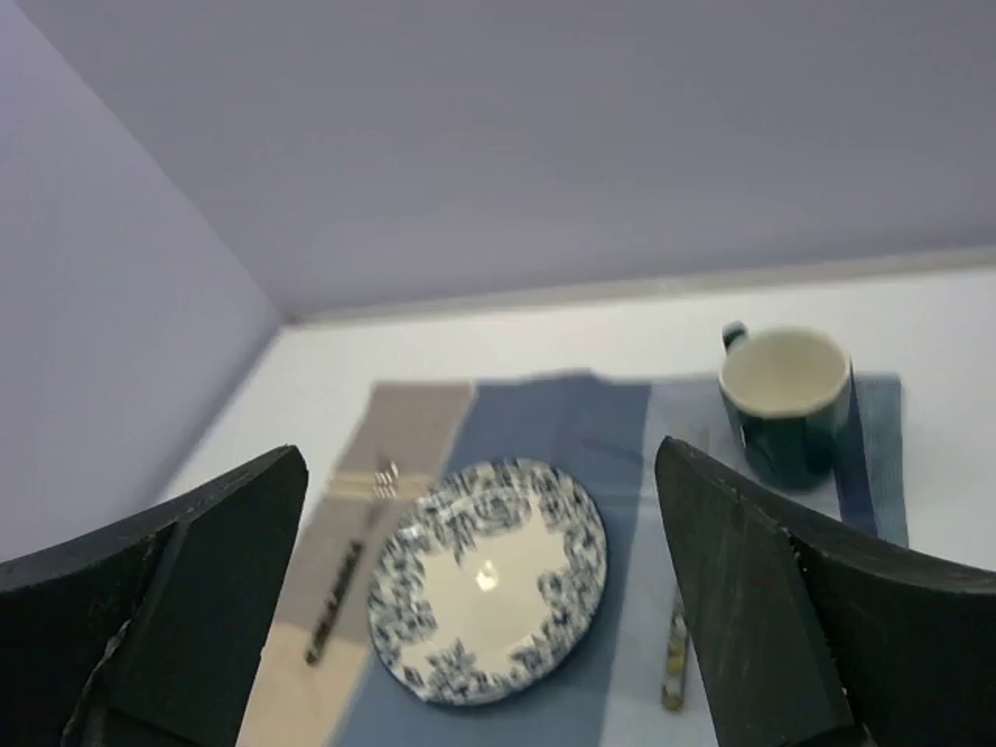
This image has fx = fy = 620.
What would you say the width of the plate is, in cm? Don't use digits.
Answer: twenty-one centimetres
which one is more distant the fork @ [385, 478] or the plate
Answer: the fork
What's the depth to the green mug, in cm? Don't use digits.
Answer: forty-three centimetres
